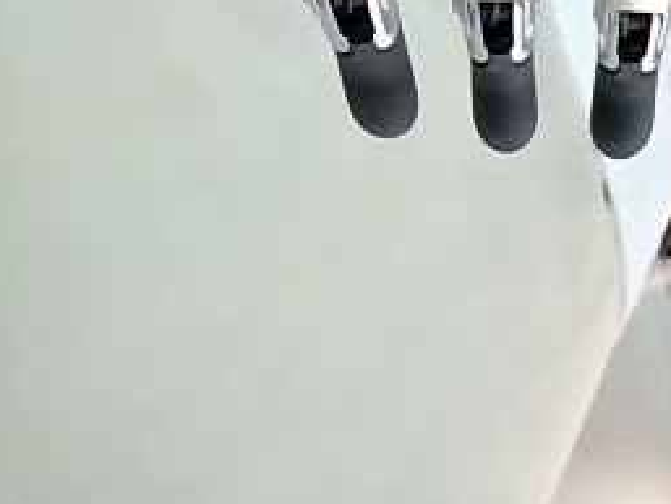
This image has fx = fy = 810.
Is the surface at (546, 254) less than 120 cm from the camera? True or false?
true

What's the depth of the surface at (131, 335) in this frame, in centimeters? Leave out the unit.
33.9

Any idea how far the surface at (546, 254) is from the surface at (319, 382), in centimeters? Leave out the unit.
23.3

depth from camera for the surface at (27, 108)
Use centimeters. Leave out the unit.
31.2

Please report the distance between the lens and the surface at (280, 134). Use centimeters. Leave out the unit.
36.3

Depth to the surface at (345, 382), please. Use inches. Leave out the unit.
15.9

